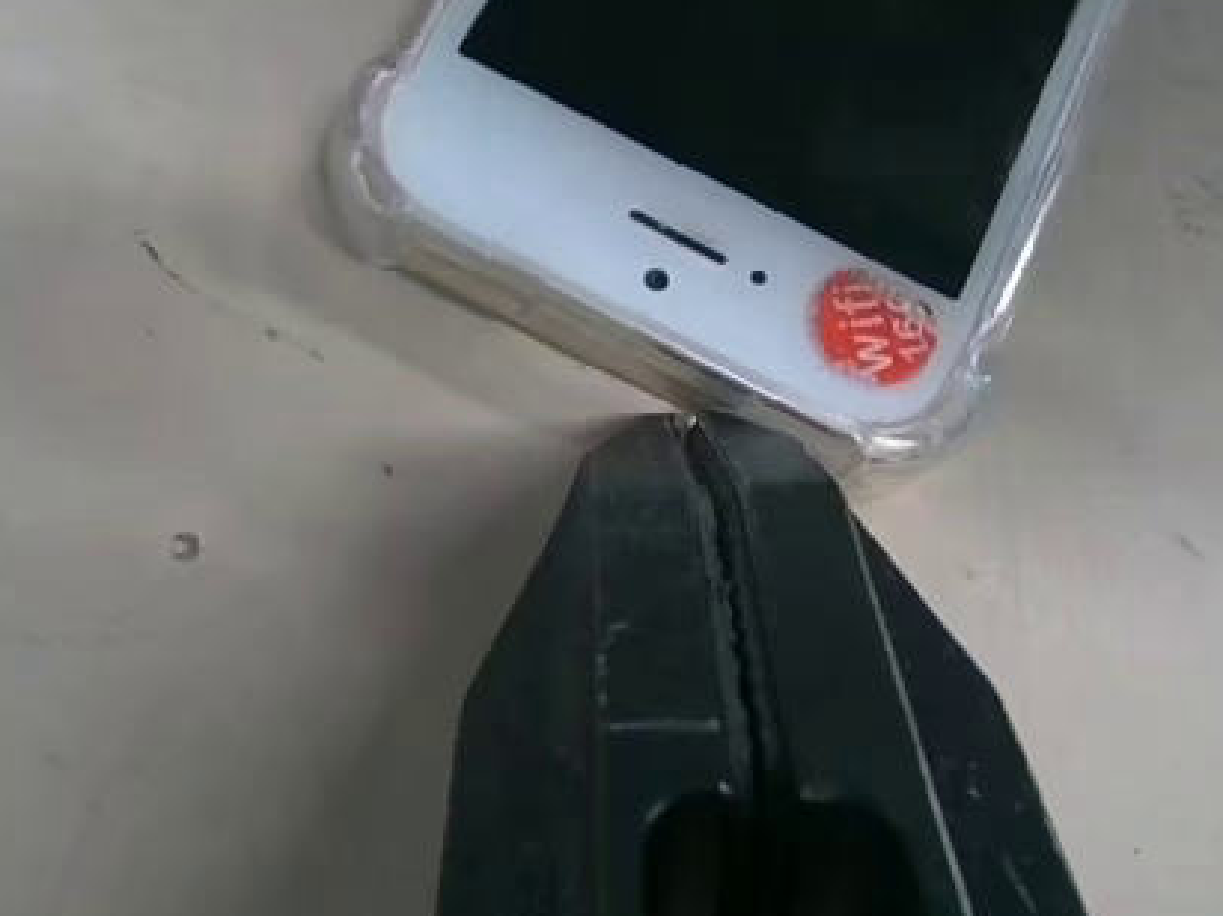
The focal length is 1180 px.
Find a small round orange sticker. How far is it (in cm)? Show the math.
Pixel: (873, 328)
Endpoints: (812, 301), (929, 360)
Span in the image = sqrt((929 - 812)^2 + (360 - 301)^2) = 131 px
Actual span: about 1.1 cm
Distance from the camera = focal length * actual span / span in the image = 1180 * 1.1 / 131 = 9.9 cm
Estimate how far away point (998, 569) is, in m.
0.10
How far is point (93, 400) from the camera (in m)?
0.10
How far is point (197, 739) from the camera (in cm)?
9.1
